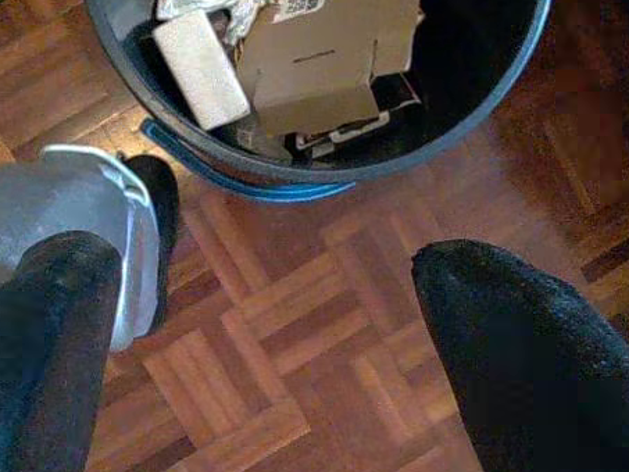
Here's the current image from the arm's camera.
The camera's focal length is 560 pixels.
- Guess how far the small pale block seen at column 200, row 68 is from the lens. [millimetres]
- 408 mm
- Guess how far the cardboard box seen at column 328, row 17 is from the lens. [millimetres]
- 440 mm
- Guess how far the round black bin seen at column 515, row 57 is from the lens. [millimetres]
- 338 mm
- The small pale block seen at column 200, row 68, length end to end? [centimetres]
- 8.0 cm
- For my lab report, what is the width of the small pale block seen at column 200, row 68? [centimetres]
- 4.1 cm
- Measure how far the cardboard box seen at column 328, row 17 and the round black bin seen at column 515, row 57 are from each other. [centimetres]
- 15.6 cm
